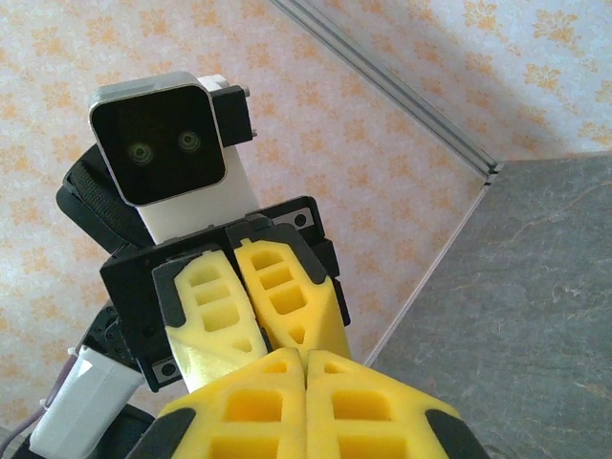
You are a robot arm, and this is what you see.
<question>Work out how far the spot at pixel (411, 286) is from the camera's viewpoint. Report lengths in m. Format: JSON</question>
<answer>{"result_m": 0.856}</answer>
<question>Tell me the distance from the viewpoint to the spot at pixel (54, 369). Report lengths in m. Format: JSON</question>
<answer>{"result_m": 0.737}</answer>
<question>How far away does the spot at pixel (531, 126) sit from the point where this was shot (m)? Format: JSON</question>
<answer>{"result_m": 0.622}</answer>
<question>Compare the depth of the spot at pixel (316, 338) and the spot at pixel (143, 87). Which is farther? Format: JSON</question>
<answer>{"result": "spot at pixel (143, 87)"}</answer>
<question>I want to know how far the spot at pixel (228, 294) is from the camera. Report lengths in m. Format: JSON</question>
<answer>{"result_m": 0.121}</answer>
